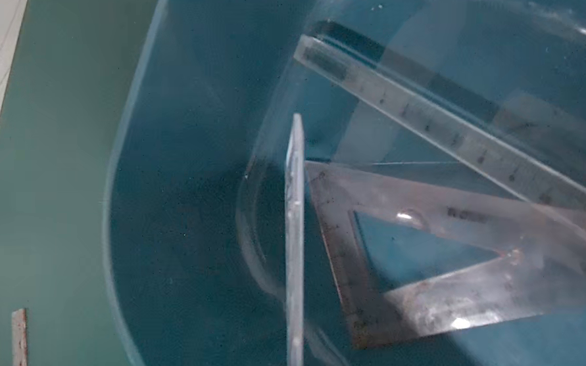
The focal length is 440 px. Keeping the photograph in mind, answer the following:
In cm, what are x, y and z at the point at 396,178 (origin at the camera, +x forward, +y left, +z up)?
(16.5, -3.8, 0.2)

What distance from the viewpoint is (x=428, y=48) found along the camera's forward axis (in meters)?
0.158

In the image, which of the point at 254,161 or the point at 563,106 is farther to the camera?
the point at 254,161

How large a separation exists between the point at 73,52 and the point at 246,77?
10.33 inches

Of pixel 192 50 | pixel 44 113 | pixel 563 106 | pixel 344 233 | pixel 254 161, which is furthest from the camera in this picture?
pixel 44 113

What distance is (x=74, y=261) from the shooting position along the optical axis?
345 millimetres

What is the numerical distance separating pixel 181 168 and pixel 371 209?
0.077m

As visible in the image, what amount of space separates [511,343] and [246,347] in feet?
0.298

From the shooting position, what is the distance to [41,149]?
1.325ft

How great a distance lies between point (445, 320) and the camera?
15.4 centimetres

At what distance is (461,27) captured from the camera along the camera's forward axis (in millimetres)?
150

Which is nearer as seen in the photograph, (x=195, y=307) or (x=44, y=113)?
(x=195, y=307)

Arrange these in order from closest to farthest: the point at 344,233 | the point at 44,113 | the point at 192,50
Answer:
the point at 192,50, the point at 344,233, the point at 44,113

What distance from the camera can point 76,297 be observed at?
33.9 cm

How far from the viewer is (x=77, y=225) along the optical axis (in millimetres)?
345

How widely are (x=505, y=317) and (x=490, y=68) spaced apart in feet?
0.240

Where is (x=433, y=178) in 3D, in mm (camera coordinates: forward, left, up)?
(156, -48, 2)

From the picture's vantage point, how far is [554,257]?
0.133 metres

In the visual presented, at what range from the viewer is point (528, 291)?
138 mm

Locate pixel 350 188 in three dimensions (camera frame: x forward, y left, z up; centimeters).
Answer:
(17.7, -2.3, -0.1)

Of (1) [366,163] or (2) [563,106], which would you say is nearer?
(2) [563,106]

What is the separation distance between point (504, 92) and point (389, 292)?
76 millimetres
